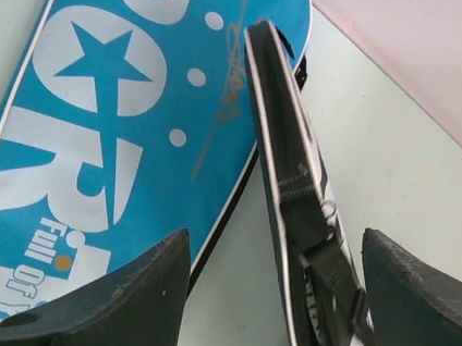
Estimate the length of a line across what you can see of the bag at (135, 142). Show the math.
Real span ~ 20.2 cm
Opposite edges: (9, 88), (241, 188)
Span in the image = sqrt((241 - 9)**2 + (188 - 88)**2) = 253 px
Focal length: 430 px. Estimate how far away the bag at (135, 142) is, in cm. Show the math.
Distance from the camera = focal length * real span / span in the image = 430 * 20.2 / 253 = 34.3 cm
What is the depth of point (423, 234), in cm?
55.9
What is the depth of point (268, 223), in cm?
43.7
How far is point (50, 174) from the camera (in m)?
0.315
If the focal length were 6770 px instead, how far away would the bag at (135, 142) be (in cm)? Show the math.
Distance from the camera = focal length * real span / span in the image = 6770 * 20.2 / 253 = 540.5 cm
